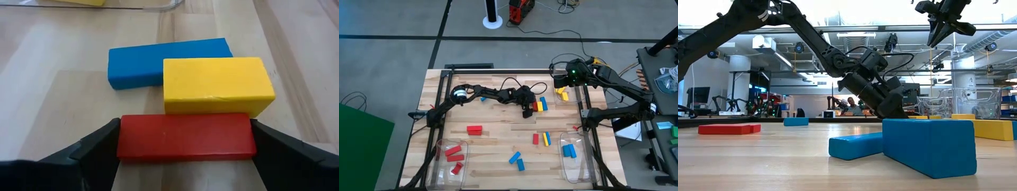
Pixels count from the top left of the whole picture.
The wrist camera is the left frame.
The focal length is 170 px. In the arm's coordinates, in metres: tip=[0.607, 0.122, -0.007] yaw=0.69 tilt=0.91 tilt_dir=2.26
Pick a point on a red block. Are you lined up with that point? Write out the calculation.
Red block: at (183, 137)
Going straight down, the gripper lands at: (186, 127)
Error right in the picture ≈ -0.003 m
Error up in the picture ≈ -0.012 m
Picture right, in the arm's axes = (cos(yaw), sin(yaw)) = (cos(0.69), sin(0.69)) = (0.771, 0.637)
Picture up, in the arm's axes = (-sin(yaw), cos(yaw)) = (-0.637, 0.771)
Move = error right × picture right + error up × picture up = -0.003 × (0.771, 0.637) + (-0.012) × (-0.637, 0.771) = (0.005, -0.011) m
Goal = tip + move = (0.607, 0.122) + (0.005, -0.011) = (0.612, 0.111) m
Distance to move = √(0.005² + (-0.011)²) = 0.012 m
Lined up (within 0.02 m)? 0.012 < 0.02, so yes
